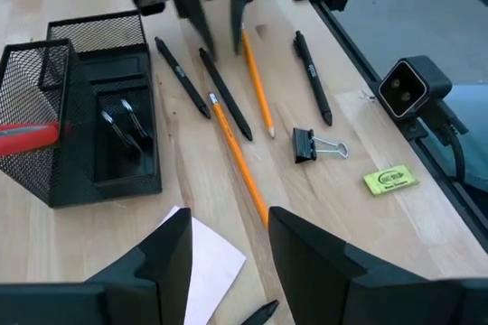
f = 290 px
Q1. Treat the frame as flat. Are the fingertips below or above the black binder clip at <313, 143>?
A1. below

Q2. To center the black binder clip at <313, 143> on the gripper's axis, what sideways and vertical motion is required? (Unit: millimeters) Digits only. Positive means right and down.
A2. [96, 20]

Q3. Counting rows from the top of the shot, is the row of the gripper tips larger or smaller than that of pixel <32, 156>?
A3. larger

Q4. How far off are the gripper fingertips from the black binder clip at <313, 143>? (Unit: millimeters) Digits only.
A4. 197

